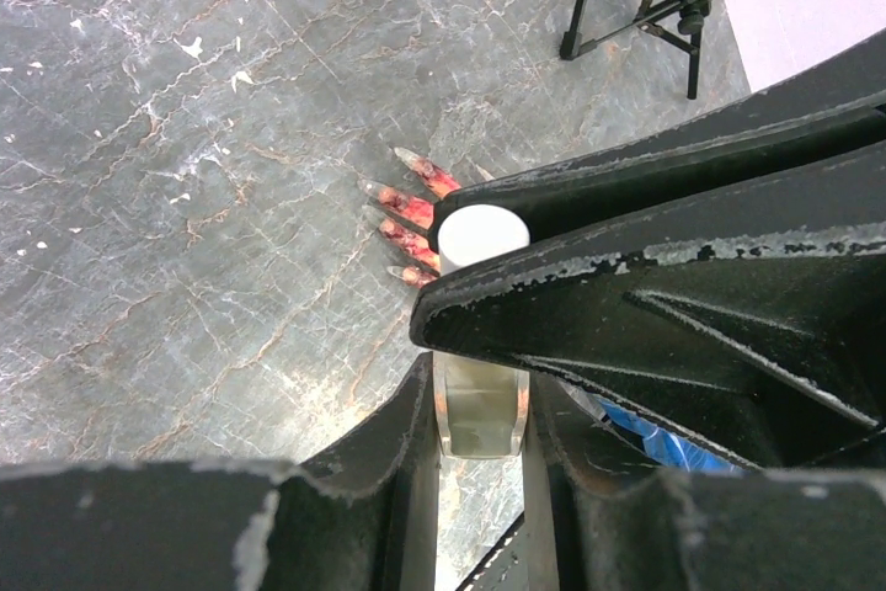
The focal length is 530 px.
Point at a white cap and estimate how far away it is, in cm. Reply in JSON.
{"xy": [485, 233], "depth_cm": 9.0}
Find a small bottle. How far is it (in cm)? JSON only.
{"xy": [481, 394], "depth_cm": 11.3}
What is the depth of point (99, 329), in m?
0.235
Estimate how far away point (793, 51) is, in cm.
63.5
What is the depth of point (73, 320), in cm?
23.0
